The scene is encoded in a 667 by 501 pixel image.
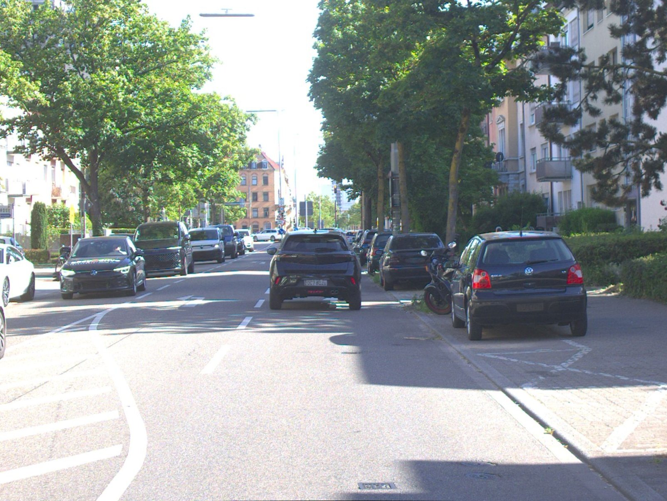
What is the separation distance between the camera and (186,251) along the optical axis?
49.8 metres

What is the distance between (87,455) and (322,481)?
6.22 ft

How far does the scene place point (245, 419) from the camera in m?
11.7

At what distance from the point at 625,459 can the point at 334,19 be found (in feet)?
100

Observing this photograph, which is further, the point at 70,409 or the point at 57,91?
the point at 57,91

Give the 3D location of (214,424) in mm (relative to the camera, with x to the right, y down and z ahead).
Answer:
(-944, 1368, 11308)

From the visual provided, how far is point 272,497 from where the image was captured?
27.0ft

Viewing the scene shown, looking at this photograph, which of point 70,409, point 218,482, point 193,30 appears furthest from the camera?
point 193,30

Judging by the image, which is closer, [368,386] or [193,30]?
[368,386]

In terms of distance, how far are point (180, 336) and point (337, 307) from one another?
772 centimetres

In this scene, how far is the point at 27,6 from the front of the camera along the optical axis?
2044 inches

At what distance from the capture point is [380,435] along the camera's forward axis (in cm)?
1080

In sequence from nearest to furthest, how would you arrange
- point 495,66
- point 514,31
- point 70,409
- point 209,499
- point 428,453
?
1. point 209,499
2. point 428,453
3. point 70,409
4. point 514,31
5. point 495,66

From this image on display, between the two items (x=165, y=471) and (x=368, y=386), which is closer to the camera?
(x=165, y=471)

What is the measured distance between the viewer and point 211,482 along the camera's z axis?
8.69 metres

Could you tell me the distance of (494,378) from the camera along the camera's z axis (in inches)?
584

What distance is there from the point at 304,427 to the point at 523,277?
327 inches

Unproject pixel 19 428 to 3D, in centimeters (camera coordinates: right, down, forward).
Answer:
(-241, 136, 1098)

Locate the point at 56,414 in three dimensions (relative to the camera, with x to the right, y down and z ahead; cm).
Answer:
(-230, 135, 1187)

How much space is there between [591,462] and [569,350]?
26.3 ft

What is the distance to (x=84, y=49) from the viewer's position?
53.9 meters

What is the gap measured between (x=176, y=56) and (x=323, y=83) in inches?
701

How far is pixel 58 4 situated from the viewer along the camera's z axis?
181ft
